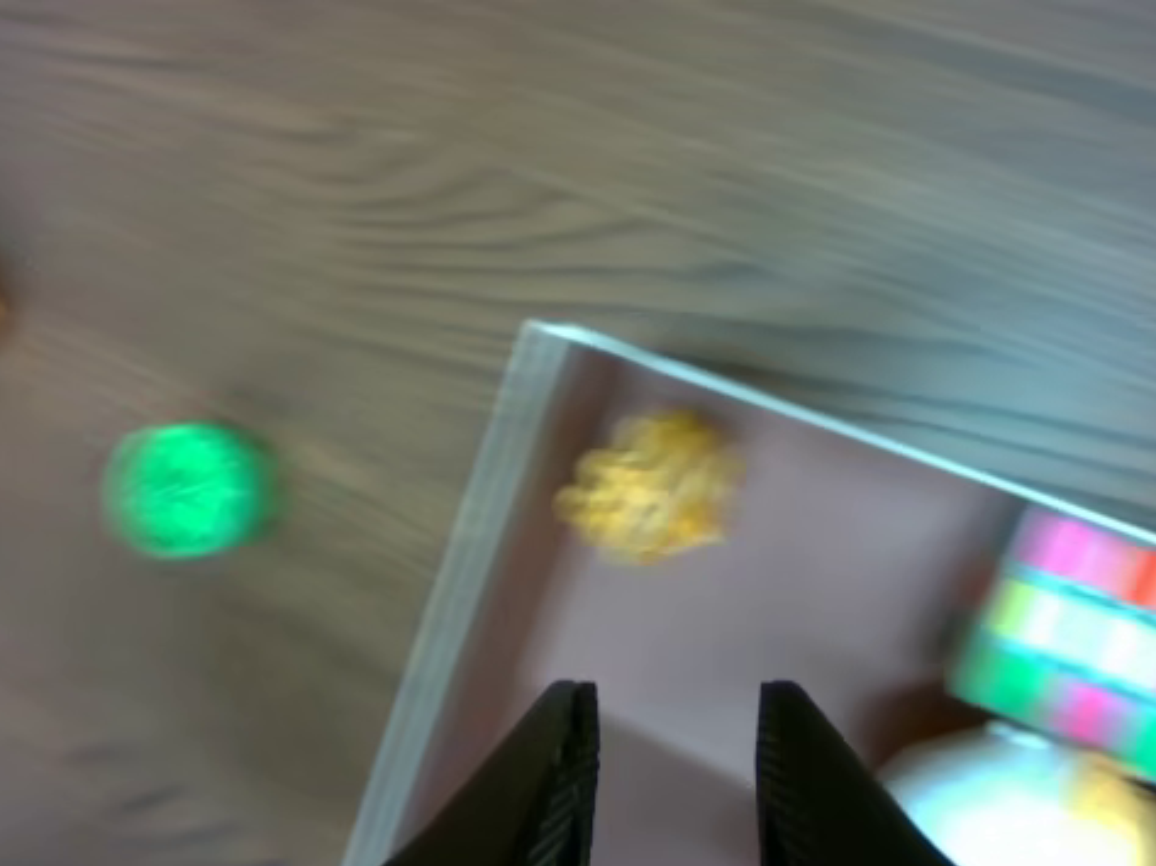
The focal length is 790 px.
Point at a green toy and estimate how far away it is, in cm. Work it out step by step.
Position in the image: (189, 491)
Opposite edges: (187, 425), (187, 557)
Apparent size = 557 − 425 = 132 px
Actual size ≈ 4.9 cm
Depth = focal length × actual size / apparent size = 790 × 4.9 / 132 = 29.3 cm
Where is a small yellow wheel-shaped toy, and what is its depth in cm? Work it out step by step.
Position in the image: (645, 501)
Opposite edges: (601, 548), (717, 432)
Apparent size = √((717 − 601)² + (548 − 432)²) = 164 px
Actual size ≈ 5.0 cm
Depth = focal length × actual size / apparent size = 790 × 5.0 / 164 = 24.1 cm
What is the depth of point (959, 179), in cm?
25.8
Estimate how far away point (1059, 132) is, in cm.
25.1
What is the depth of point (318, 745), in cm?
30.9
